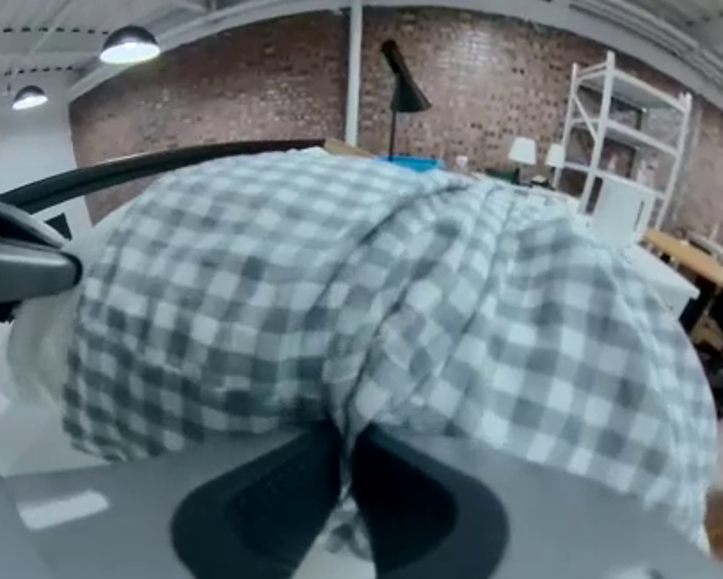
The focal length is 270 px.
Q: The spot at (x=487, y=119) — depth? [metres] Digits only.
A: 2.296
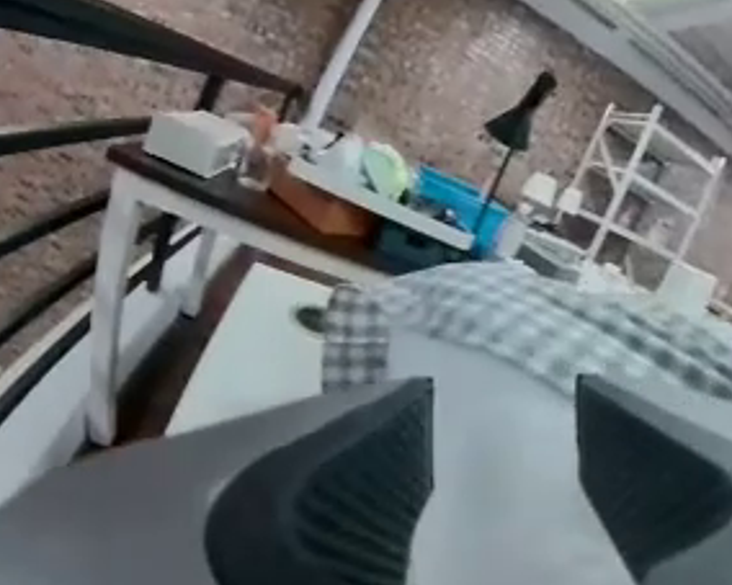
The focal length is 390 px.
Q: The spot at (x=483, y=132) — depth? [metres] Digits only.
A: 2.759
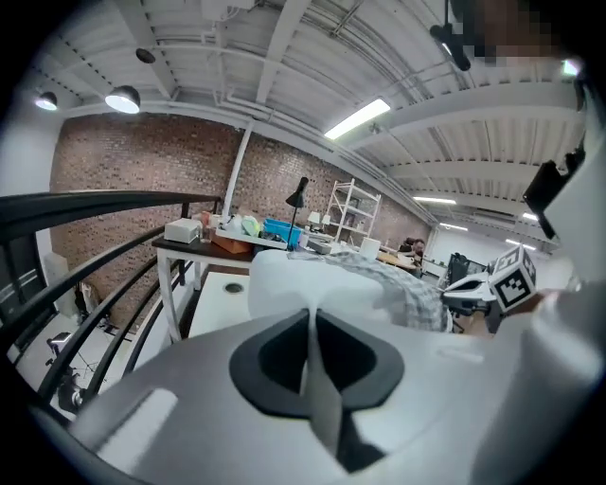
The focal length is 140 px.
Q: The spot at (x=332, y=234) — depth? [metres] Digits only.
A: 3.565
